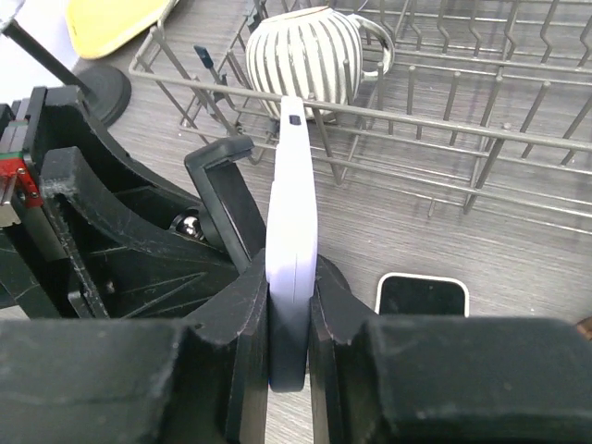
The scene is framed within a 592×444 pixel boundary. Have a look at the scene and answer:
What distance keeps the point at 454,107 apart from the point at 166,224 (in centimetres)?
31.6

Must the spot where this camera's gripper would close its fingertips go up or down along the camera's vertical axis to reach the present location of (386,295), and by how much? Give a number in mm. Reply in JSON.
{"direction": "down", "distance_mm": 47}

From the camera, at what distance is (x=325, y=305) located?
90 mm

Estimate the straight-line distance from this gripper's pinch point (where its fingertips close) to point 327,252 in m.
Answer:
0.21

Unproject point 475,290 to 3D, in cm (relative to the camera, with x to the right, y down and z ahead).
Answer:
(15.4, 6.0, 31.0)

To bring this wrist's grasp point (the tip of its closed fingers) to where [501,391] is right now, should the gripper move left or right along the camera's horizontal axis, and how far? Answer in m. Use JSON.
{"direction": "right", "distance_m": 0.020}

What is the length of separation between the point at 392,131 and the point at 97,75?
412 mm

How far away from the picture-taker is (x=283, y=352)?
0.11 metres

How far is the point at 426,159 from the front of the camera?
362mm

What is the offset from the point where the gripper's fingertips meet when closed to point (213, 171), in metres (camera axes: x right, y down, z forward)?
(-0.036, -0.041, 0.016)

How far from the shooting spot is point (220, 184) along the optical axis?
0.549 ft

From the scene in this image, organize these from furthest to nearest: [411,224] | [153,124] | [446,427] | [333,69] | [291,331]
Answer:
[153,124]
[411,224]
[333,69]
[291,331]
[446,427]

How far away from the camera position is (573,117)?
1.117ft

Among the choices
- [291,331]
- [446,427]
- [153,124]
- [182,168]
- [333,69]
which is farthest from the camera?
[153,124]

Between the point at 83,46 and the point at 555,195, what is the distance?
0.63 meters

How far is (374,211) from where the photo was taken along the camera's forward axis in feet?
1.17

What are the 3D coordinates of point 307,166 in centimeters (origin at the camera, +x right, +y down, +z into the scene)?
(0.3, -1.8, 11.6)

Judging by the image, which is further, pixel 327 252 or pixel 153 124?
pixel 153 124

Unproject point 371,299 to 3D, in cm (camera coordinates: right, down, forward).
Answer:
(6.7, 7.0, 32.7)

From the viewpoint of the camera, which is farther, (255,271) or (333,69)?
(333,69)

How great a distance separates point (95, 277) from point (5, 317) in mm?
384

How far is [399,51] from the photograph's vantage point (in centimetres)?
39.0

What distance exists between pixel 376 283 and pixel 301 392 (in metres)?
0.12

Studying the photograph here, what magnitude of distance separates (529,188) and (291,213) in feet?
1.03

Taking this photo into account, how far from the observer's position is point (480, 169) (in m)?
0.34

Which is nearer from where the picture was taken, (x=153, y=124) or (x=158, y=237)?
(x=158, y=237)

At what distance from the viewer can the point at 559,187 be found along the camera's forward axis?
32.3 centimetres
